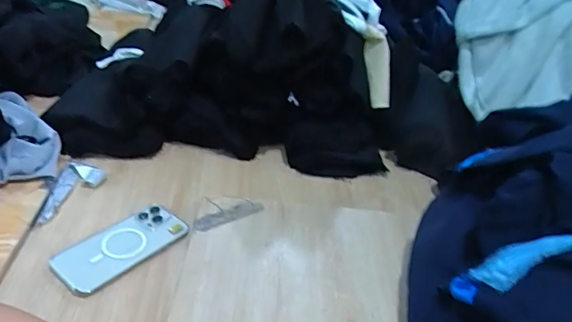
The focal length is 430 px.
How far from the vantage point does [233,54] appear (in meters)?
0.665

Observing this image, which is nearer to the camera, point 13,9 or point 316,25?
point 316,25

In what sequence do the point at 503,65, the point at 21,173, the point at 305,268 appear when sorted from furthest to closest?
1. the point at 503,65
2. the point at 21,173
3. the point at 305,268

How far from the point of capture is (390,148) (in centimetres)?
79.8

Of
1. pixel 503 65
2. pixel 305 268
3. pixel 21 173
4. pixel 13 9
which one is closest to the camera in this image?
pixel 305 268

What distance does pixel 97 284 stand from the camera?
0.493 m

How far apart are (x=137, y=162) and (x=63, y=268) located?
0.813ft

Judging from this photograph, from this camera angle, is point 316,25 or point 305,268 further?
point 316,25

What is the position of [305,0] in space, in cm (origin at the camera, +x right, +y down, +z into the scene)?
(2.8, -23.4, 62.1)

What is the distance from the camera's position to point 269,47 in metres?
0.656

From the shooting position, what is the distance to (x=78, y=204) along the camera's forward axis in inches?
24.92

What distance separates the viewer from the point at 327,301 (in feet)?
1.551

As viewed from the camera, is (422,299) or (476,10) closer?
(422,299)

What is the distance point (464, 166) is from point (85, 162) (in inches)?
22.16

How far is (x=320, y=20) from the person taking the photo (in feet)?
2.221

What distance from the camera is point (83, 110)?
72.1 cm

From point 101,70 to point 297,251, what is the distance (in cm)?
53.8

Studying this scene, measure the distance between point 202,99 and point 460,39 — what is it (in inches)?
18.35

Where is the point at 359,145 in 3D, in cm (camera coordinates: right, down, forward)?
(13.1, -2.7, 76.3)

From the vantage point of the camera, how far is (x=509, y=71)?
688 mm

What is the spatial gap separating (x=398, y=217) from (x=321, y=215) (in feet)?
0.369

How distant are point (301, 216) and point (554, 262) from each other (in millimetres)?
312

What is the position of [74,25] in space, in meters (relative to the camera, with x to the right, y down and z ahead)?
(-0.484, -0.309, 0.976)
